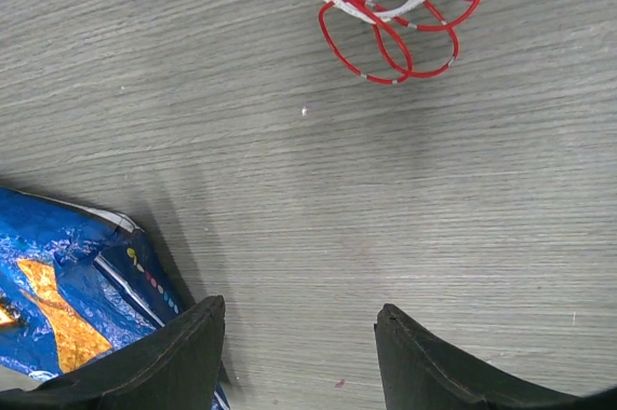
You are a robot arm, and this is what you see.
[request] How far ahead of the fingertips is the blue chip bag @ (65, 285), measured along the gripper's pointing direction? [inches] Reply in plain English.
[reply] The forward distance from the fingertips along the approach axis to the blue chip bag @ (65, 285) is 2.5 in.
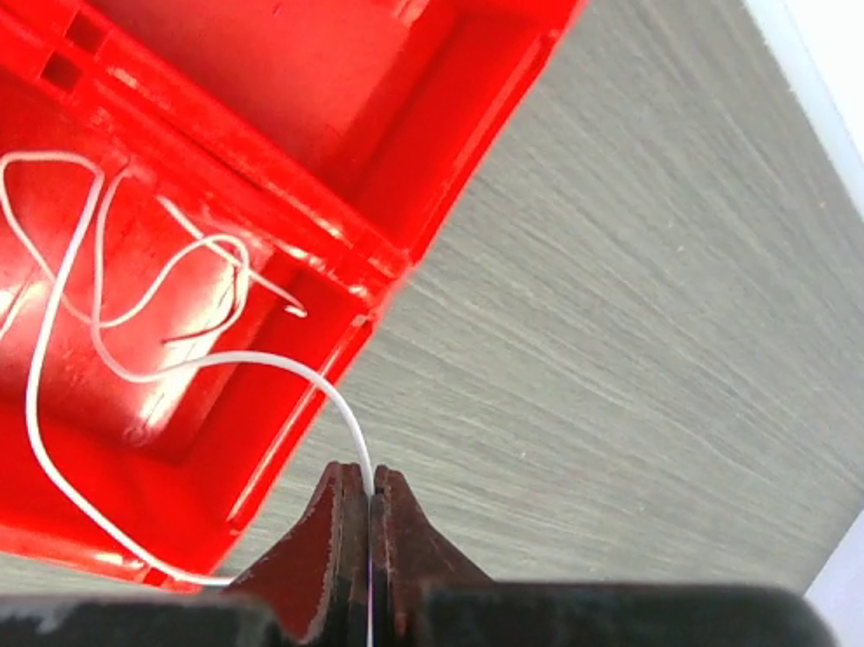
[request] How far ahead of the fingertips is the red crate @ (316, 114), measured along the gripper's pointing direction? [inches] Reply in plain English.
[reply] The forward distance from the fingertips along the approach axis to the red crate @ (316, 114) is 6.6 in.
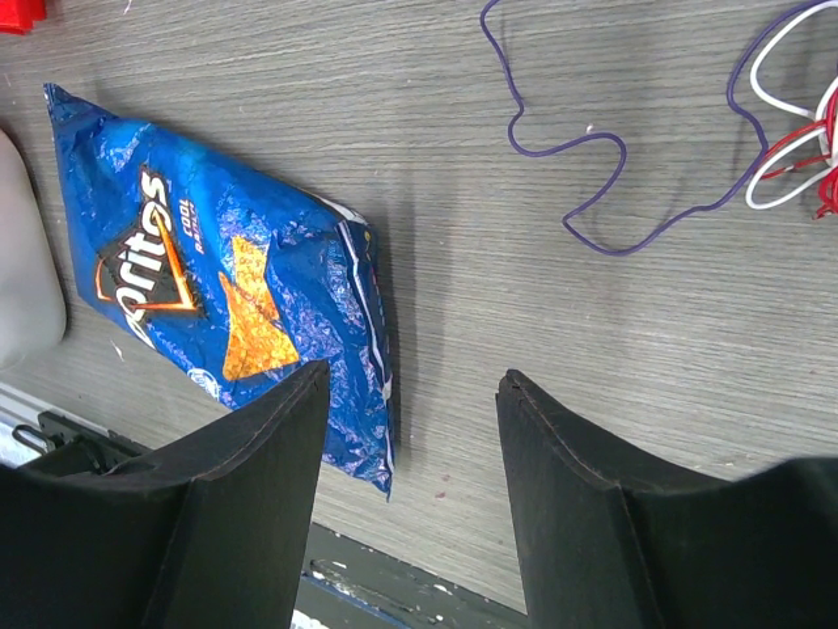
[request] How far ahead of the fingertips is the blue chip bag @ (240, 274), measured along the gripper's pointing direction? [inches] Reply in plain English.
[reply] The forward distance from the fingertips along the approach axis to the blue chip bag @ (240, 274) is 5.5 in.
